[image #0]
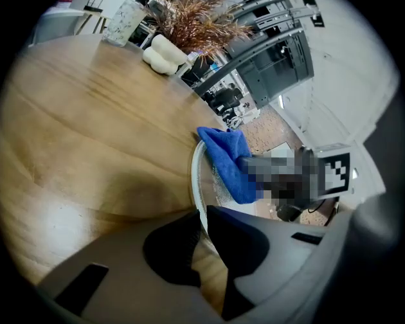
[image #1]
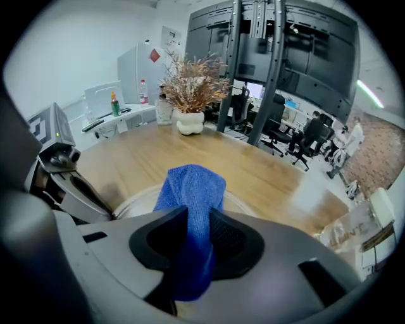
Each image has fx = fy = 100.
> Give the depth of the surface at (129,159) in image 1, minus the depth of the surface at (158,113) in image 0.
0.097 m
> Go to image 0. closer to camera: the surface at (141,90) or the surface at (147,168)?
the surface at (147,168)
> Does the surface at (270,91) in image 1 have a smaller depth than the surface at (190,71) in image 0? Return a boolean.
true
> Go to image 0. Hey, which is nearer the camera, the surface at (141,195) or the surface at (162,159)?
the surface at (141,195)
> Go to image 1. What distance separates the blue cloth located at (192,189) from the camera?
0.111 m
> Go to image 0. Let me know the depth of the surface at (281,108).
3.117 m
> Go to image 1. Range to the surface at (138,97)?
0.968 m
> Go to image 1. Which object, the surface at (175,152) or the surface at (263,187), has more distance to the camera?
the surface at (175,152)
